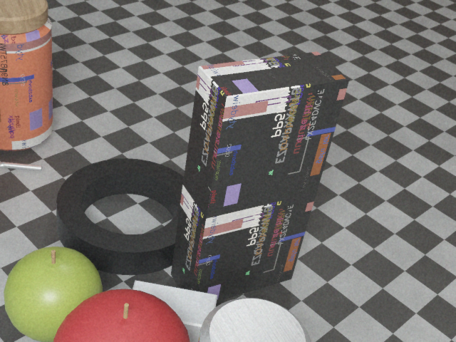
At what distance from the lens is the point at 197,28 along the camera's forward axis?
0.857 m

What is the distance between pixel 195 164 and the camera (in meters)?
0.438

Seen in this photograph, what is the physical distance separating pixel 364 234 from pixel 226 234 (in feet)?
0.577

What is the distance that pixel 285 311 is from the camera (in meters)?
0.327

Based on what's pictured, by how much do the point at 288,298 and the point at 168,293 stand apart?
101 mm

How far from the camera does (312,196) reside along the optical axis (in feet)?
1.569

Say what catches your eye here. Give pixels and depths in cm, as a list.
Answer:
- box (254, 170): 43.3 cm

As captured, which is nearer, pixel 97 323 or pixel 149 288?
pixel 97 323

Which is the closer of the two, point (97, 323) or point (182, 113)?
point (97, 323)

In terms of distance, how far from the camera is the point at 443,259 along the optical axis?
0.577m

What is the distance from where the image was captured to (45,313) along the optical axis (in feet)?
1.374

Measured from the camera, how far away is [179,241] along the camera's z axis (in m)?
0.487

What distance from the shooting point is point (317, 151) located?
45.1 centimetres

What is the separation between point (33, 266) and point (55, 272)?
0.050 ft

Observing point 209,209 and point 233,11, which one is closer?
point 209,209

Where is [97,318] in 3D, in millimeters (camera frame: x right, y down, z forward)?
(-73, 83, 380)

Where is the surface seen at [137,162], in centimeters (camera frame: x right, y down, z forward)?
(-7.7, -0.8, 58.3)

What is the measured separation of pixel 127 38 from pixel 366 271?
16.52 inches
